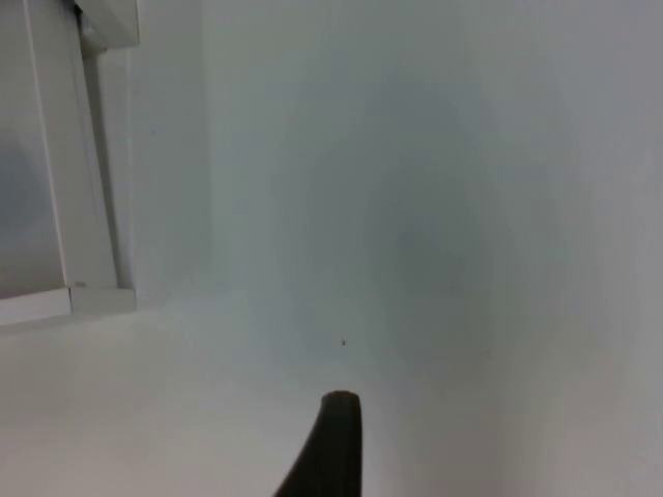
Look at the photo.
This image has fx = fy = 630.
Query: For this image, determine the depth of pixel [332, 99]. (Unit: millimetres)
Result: 353 millimetres
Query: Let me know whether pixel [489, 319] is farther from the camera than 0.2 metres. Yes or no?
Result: yes
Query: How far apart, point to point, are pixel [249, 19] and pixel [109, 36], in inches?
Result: 3.1 inches
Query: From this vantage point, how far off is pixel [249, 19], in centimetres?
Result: 36.6 centimetres
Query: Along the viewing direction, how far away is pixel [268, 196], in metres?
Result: 0.346 metres
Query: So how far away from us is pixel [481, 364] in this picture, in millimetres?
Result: 321 millimetres
